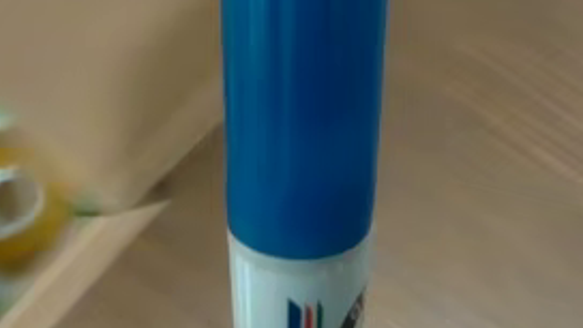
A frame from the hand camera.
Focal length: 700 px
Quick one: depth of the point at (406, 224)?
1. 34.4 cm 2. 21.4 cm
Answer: 1.
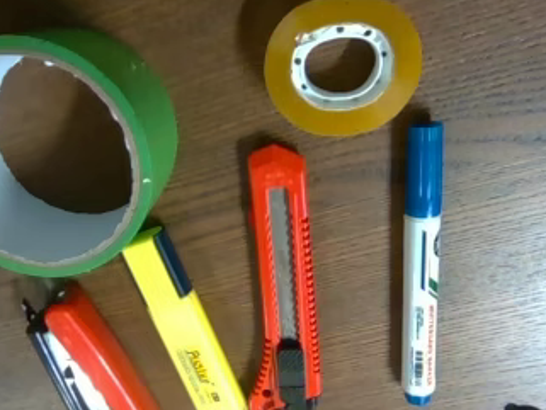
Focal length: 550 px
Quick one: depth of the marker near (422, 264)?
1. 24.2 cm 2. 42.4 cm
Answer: 1.
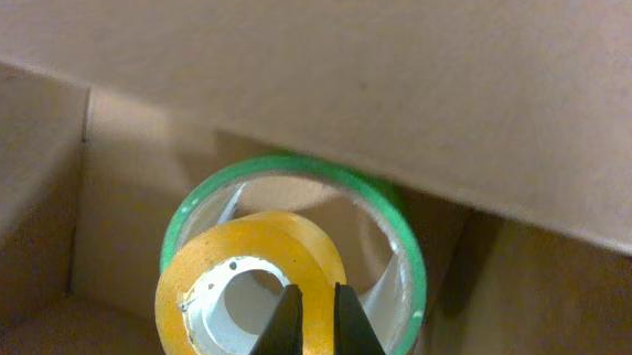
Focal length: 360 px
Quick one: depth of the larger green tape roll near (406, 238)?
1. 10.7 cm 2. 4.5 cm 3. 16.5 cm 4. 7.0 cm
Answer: 1.
